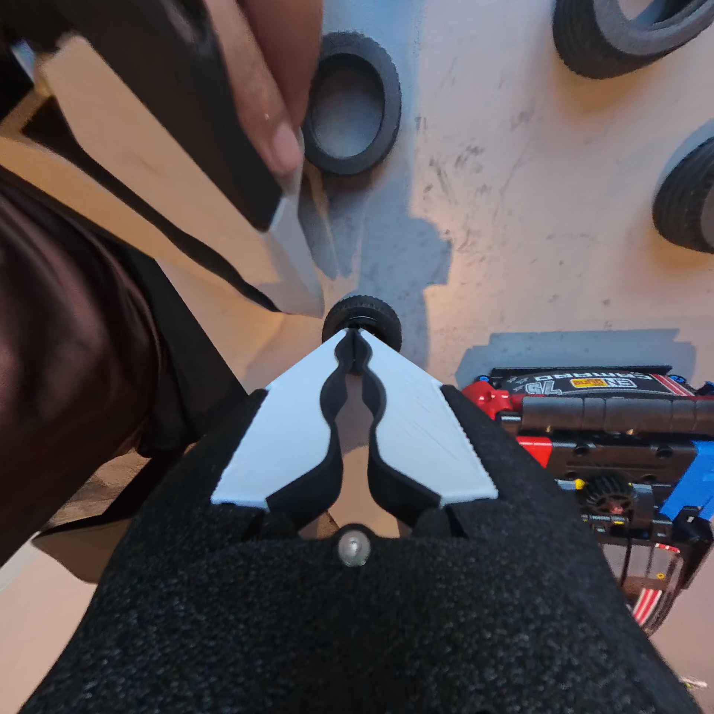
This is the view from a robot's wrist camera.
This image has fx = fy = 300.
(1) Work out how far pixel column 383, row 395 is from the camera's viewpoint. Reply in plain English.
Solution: 9.4 cm, roughly.
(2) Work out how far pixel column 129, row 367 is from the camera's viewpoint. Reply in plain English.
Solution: 27.2 cm, roughly.
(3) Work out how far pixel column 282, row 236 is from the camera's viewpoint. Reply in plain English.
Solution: 8.3 cm, roughly.
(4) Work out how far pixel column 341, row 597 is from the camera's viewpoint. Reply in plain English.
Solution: 4.6 cm, roughly.
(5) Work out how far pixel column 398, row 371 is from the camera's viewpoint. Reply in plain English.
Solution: 10.2 cm, roughly.
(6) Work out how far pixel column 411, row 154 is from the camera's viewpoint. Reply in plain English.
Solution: 12.6 cm, roughly.
